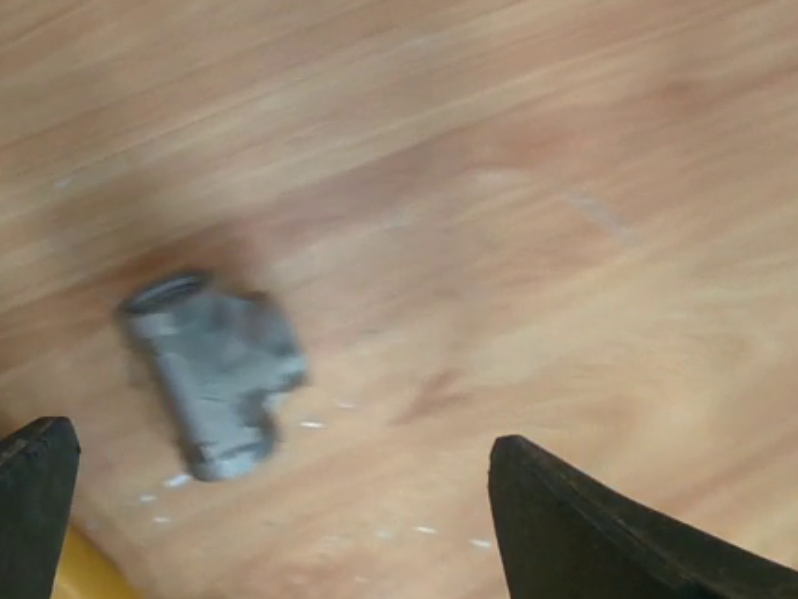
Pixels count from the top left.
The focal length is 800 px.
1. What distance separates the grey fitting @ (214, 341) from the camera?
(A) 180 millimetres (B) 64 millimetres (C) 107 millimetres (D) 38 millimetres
(A) 180 millimetres
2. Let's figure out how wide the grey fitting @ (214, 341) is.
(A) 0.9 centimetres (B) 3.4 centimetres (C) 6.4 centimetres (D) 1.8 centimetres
(B) 3.4 centimetres
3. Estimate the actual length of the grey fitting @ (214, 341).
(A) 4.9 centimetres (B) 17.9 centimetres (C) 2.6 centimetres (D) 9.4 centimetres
(A) 4.9 centimetres
